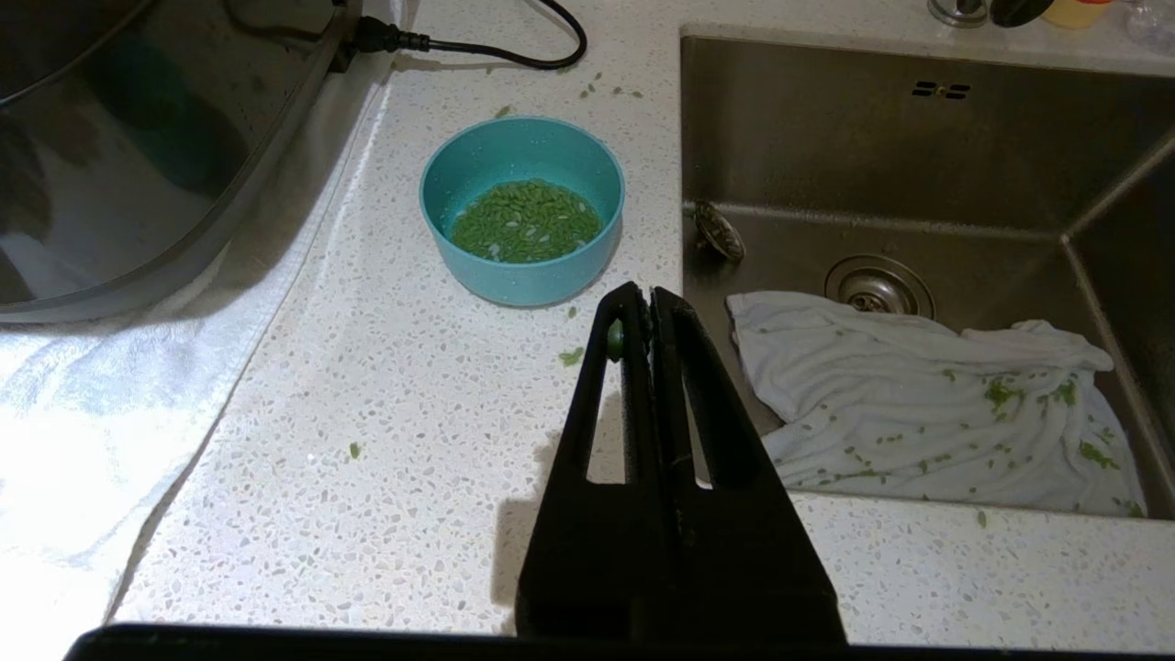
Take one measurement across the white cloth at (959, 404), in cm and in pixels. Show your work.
Actual span: about 33.3 cm
Endpoints: (751, 388), (1116, 417)
Span in the image = sqrt((1116 - 751)^2 + (417 - 388)^2) = 366 px
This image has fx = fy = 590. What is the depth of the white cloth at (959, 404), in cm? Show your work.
Distance from the camera = focal length * actual span / span in the image = 590 * 33.3 / 366 = 53.7 cm
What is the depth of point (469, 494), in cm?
27.0
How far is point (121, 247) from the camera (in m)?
0.234
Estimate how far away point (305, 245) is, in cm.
33.6
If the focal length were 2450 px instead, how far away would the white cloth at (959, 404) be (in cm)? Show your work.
Distance from the camera = focal length * actual span / span in the image = 2450 * 33.3 / 366 = 222.9 cm
